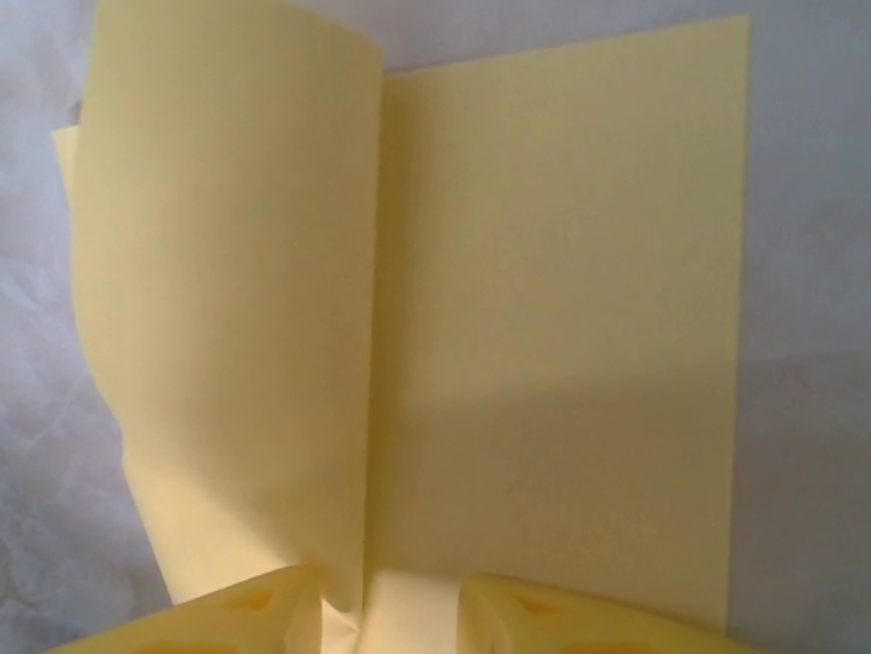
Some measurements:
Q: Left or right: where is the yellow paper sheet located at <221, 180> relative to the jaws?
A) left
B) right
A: A)
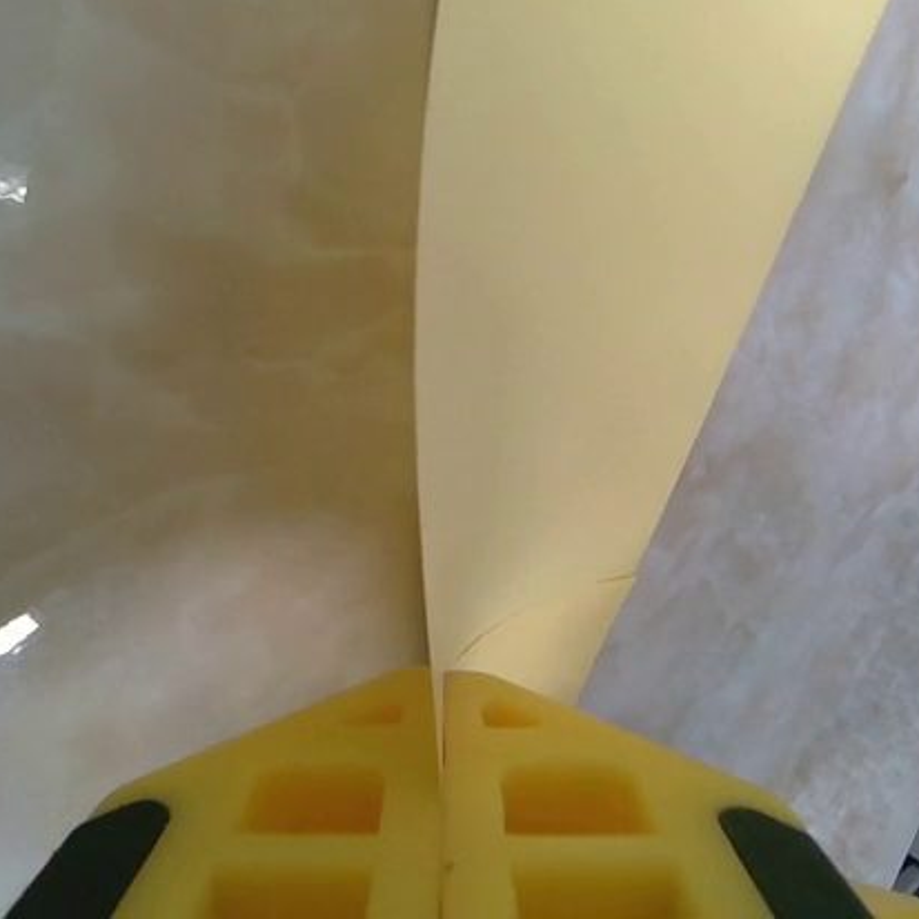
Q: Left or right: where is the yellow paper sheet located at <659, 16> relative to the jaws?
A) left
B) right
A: B)
